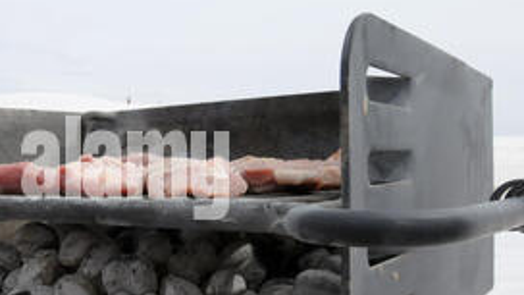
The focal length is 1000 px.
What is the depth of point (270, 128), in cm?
124.5
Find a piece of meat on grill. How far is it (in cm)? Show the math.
Location: (193, 178)
Edge pixels: (147, 176), (245, 182)
Apparent size = √((245 - 147)² + (182 - 176)²) = 98 px
Real size ≈ 8.4 cm
Depth = focal length · real size / apparent size = 1000 · 8.4 / 98 = 85.7 cm
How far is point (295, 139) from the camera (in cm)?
121.3
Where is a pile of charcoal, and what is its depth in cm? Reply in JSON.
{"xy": [160, 280], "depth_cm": 96.9}
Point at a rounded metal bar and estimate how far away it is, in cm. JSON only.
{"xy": [413, 222], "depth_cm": 66.1}
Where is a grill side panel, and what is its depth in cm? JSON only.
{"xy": [409, 170], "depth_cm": 80.2}
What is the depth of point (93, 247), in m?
1.050
